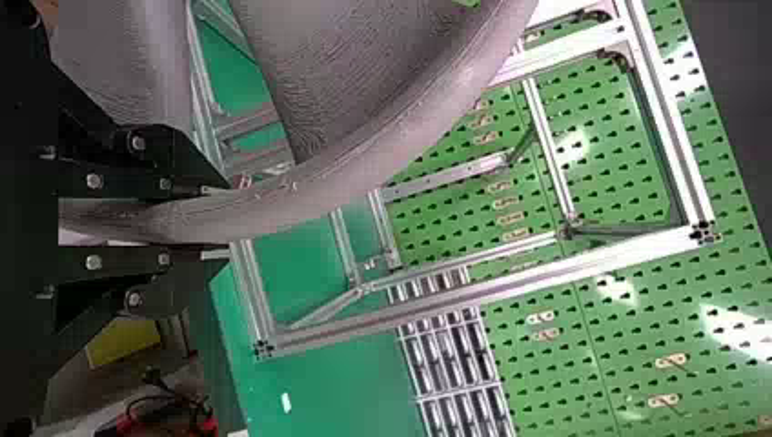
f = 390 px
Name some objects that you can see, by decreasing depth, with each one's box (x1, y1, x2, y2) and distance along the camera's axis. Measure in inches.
- green pegboard: [388, 0, 772, 437], 42.2 in
- metal roller track: [388, 268, 515, 437], 40.0 in
- aluminum profile frame: [195, 0, 717, 359], 13.4 in

